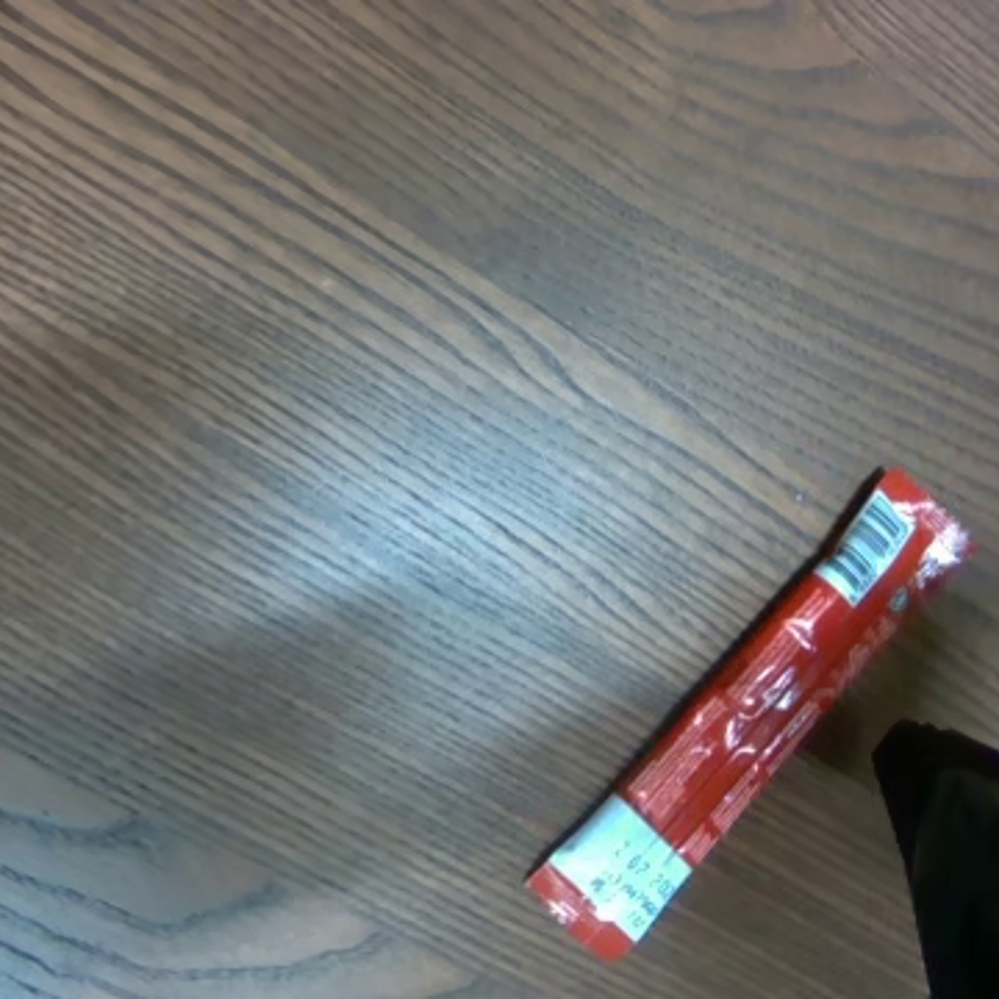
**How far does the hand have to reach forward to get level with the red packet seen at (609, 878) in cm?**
That'd be 10 cm.

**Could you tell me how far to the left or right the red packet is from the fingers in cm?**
5 cm right, more or less.

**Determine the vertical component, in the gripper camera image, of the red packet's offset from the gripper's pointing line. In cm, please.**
Should be 12 cm down.

